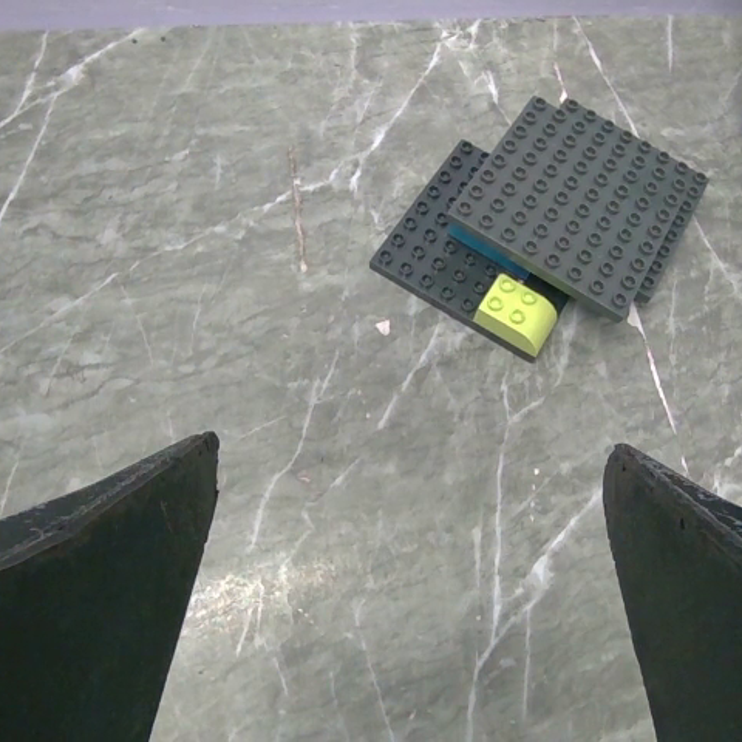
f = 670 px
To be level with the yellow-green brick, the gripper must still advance 21.8 cm.
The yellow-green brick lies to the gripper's right.
